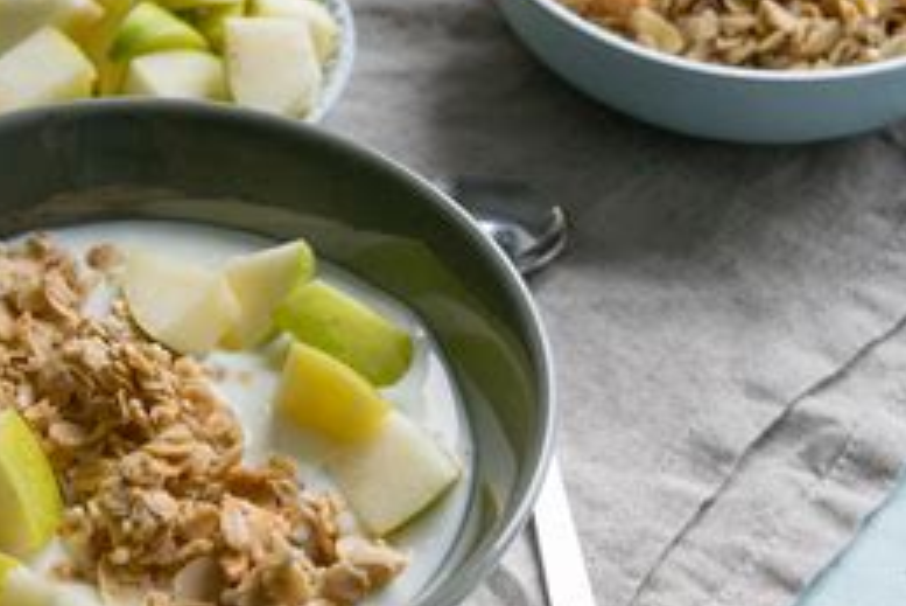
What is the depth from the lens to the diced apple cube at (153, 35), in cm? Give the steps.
Opposite edges: (108, 54), (208, 42)
Real size across the line of sight: about 2.1 cm
Size in the image = sqrt((208 - 108)^2 + (54 - 42)^2) = 101 px
Focal length: about 3020 px
Depth = focal length * real size / size in the image = 3020 * 2.1 / 101 = 62.8 cm
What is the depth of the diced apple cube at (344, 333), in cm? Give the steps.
Opposite edges: (285, 298), (409, 369)
Real size across the line of sight: about 2.7 cm
Size in the image = sqrt((409 - 285)^2 + (369 - 298)^2) = 143 px
Depth = focal length * real size / size in the image = 3020 * 2.7 / 143 = 57.0 cm
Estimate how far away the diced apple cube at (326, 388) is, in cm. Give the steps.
Opposite edges: (280, 369), (383, 425)
Real size across the line of sight: about 2.1 cm
Size in the image = sqrt((383 - 280)^2 + (425 - 369)^2) = 117 px
Depth = focal length * real size / size in the image = 3020 * 2.1 / 117 = 54.2 cm
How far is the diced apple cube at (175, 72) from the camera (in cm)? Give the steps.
Opposite edges: (126, 72), (225, 79)
Real size across the line of sight: about 2.1 cm
Size in the image = sqrt((225 - 126)^2 + (79 - 72)^2) = 99 px
Depth = focal length * real size / size in the image = 3020 * 2.1 / 99 = 64.1 cm
